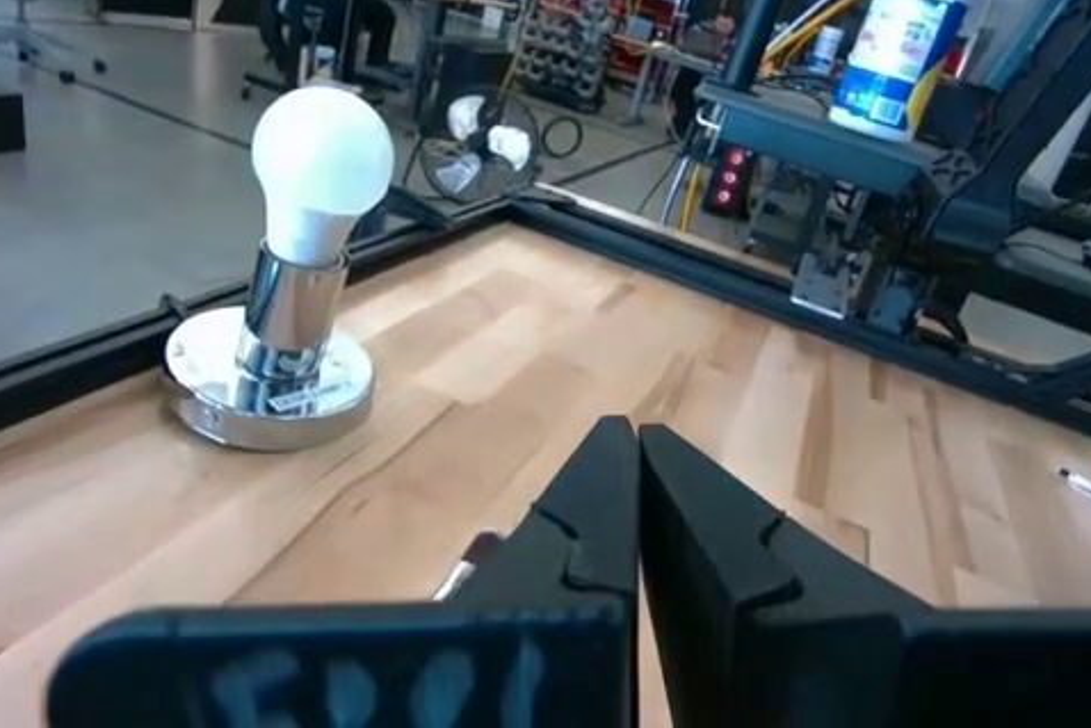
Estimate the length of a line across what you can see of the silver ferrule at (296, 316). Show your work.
Actual size ≈ 3.8 cm
Opposite edges: (248, 304), (332, 325)
Size in pixels = √((332 − 248)² + (325 − 304)²) = 87 px
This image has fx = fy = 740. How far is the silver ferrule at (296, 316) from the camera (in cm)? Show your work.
Distance from the camera = focal length × actual size ÷ size in pixels = 740 × 3.8 ÷ 87 = 32.3 cm
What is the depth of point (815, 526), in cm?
38.7
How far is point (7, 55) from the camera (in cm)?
353.7
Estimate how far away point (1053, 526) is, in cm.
45.2
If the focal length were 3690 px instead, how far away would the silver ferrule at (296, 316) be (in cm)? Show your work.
Distance from the camera = focal length × actual size ÷ size in pixels = 3690 × 3.8 ÷ 87 = 161.2 cm
